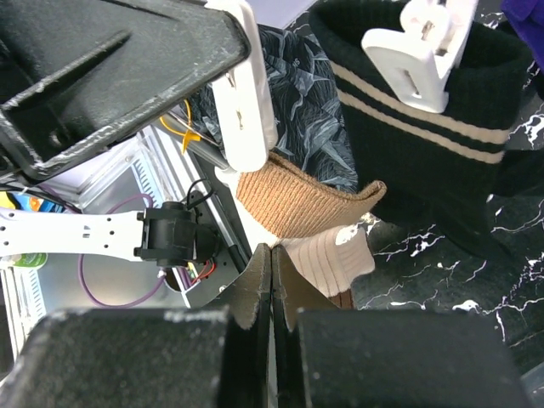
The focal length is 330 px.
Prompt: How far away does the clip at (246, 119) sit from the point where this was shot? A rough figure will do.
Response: around 11cm

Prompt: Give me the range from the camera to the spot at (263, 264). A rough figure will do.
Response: around 11cm

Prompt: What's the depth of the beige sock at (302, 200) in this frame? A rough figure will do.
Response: around 13cm

